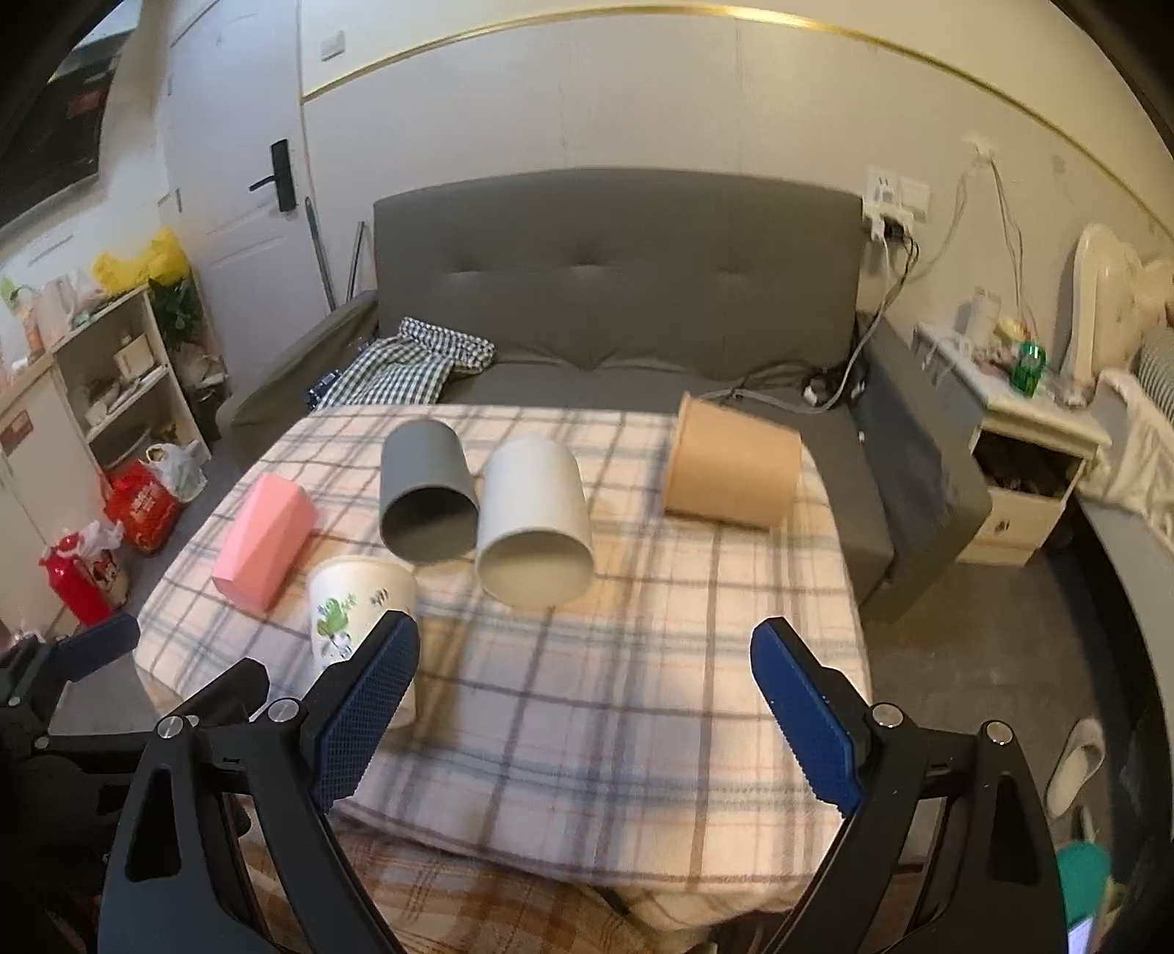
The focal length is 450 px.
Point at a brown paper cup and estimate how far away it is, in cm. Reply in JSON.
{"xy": [735, 465], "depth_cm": 27.6}
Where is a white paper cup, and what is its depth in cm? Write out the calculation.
Pixel: (536, 558)
Edge pixels: (535, 435), (535, 607)
Apparent size = 607 - 435 = 172 px
True size ~ 11.1 cm
Distance = focal length * true size / apparent size = 450 * 11.1 / 172 = 29.0 cm
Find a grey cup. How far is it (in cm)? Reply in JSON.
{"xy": [425, 481], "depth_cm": 26.7}
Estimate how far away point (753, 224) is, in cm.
72.9
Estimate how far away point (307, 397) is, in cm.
87.3
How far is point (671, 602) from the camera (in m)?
0.273
